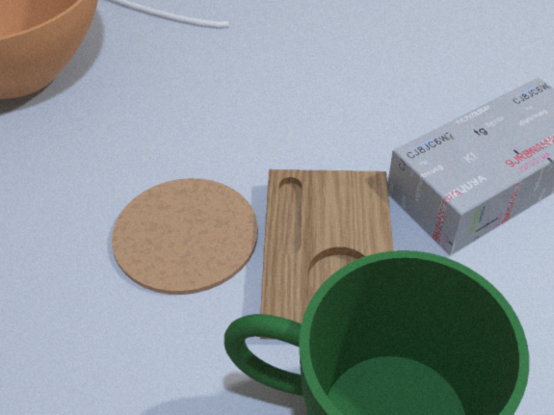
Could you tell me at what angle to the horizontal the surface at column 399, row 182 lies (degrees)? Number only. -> 90
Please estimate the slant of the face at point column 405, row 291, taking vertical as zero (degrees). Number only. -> 5
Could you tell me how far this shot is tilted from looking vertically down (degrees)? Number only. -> 40
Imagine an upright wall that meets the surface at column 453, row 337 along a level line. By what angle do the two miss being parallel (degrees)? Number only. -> 7
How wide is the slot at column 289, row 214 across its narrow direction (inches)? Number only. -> 0.6
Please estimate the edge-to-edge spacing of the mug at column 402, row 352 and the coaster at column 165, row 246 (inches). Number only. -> 2.7
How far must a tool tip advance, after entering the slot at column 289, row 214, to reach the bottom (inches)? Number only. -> 0.2
